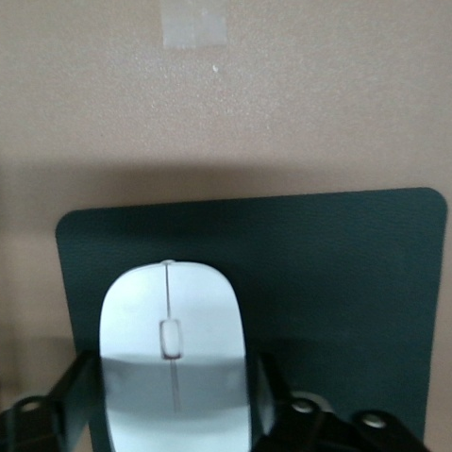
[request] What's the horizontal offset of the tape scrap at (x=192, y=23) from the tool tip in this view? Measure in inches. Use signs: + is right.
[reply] +0.3
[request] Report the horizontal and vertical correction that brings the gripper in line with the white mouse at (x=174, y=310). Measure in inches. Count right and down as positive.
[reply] +0.0, -1.2
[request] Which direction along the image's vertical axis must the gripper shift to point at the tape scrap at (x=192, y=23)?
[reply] up
